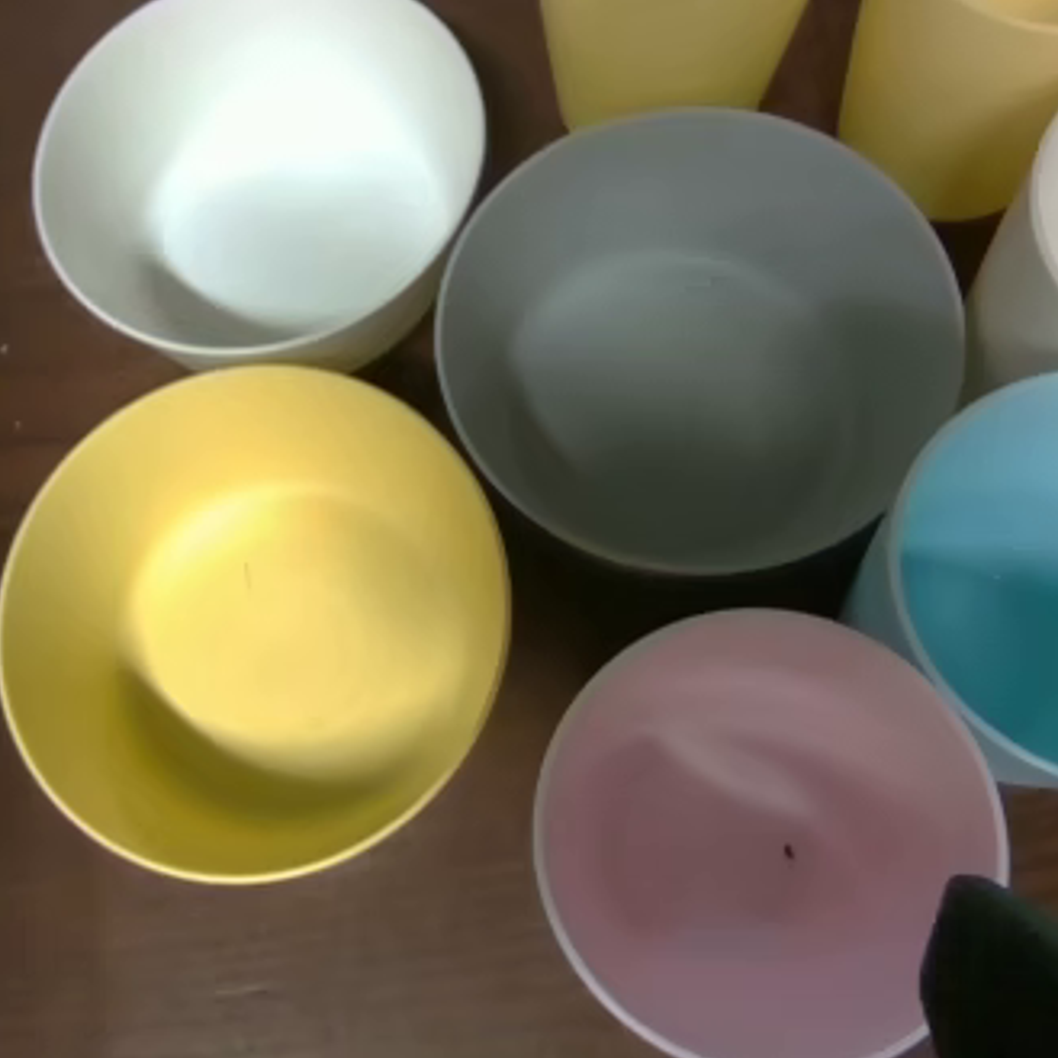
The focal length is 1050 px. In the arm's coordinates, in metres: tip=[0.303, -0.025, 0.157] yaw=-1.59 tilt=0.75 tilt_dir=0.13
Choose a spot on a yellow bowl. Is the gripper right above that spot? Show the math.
Yellow bowl: pixel (252, 622)
Going straight down, the gripper lands at: (505, 922)
Gap right in the image: about -0.065 m
Gap up in the image: about 0.075 m
Image right, in the arm's axes = (cos(yaw), sin(yaw)) = (cos(-1.59), sin(-1.59)) = (-0.019, -1.000)
Image up, in the arm's axes = (-sin(yaw), cos(yaw)) = (1.000, -0.019)
Move = gap right * image right + gap up * image up = -0.065 * (-0.019, -1.000) + 0.075 * (1.000, -0.019) = (0.076, 0.064) m
Target = tip + move = (0.303, -0.025) + (0.076, 0.064) = (0.379, 0.039) m
Distance to move = sqrt(0.076^2 + 0.064^2) = 0.099 m
Lined up (within 0.02 m)? 0.099 >= 0.02, so no
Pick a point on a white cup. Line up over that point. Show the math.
White cup: pixel (262, 152)
Going straight down, the gripper lands at: (505, 922)
Gap right in the image: about -0.069 m
Gap up in the image: about 0.221 m
Image right, in the arm's axes = (cos(yaw), sin(yaw)) = (cos(-1.59), sin(-1.59)) = (-0.019, -1.000)
Image up, in the arm's axes = (-sin(yaw), cos(yaw)) = (1.000, -0.019)
Move = gap right * image right + gap up * image up = -0.069 * (-0.019, -1.000) + 0.221 * (1.000, -0.019) = (0.222, 0.065) m
Target = tip + move = (0.303, -0.025) + (0.222, 0.065) = (0.525, 0.040) m
Distance to move = sqrt(0.222^2 + 0.065^2) = 0.231 m
Lined up before moving (within 0.02 m)? 0.231 >= 0.02, so no
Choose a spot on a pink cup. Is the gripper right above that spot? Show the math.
Pink cup: pixel (766, 802)
Going straight down, the gripper lands at: (505, 922)
Gap right in the image: about 0.062 m
Gap up in the image: about 0.028 m
Image right, in the arm's axes = (cos(yaw), sin(yaw)) = (cos(-1.59), sin(-1.59)) = (-0.019, -1.000)
Image up, in the arm's axes = (-sin(yaw), cos(yaw)) = (1.000, -0.019)
Move = gap right * image right + gap up * image up = 0.062 * (-0.019, -1.000) + 0.028 * (1.000, -0.019) = (0.027, -0.063) m
Target = tip + move = (0.303, -0.025) + (0.027, -0.063) = (0.330, -0.088) m
Distance to move = sqrt(0.027^2 + (-0.063)^2) = 0.069 m
Lined up (within 0.02 m)? 0.069 >= 0.02, so no
